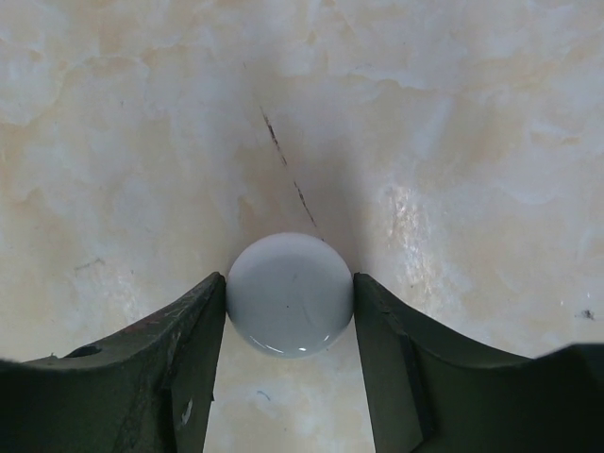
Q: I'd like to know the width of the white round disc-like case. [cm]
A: 4.6
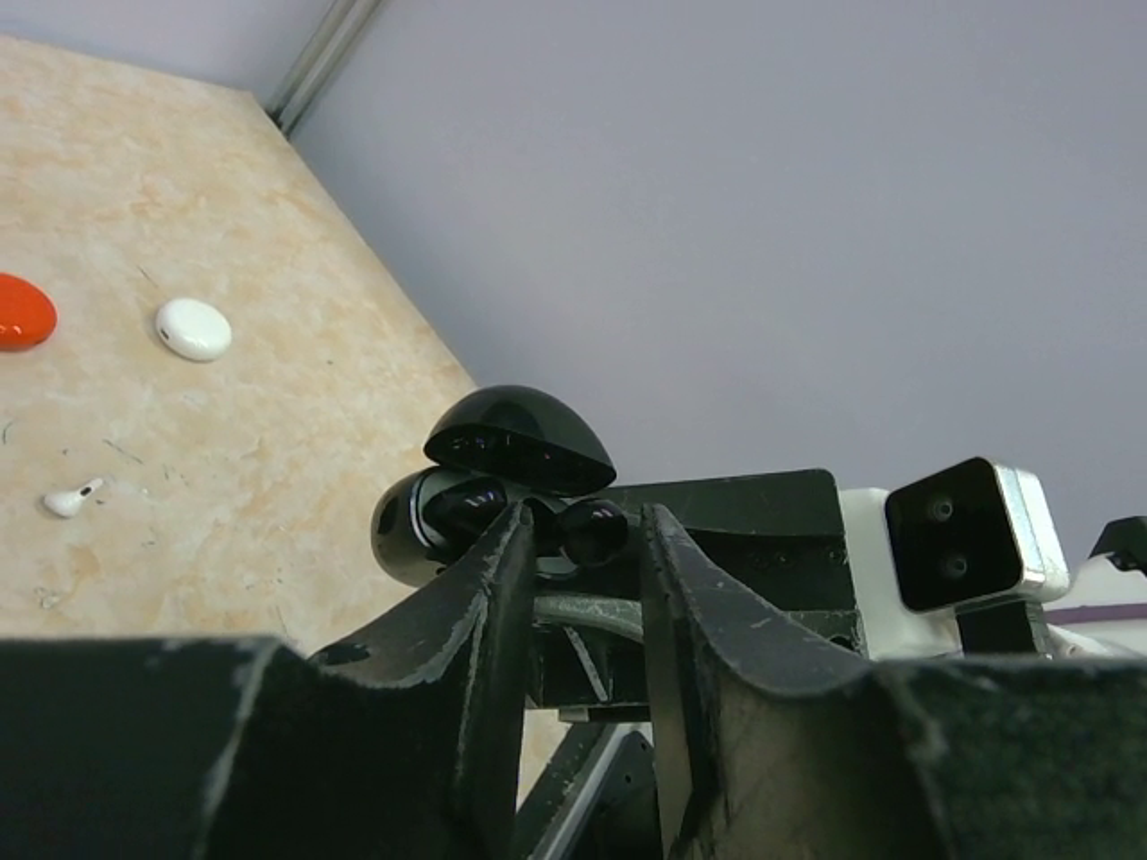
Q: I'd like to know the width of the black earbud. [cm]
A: 1.6
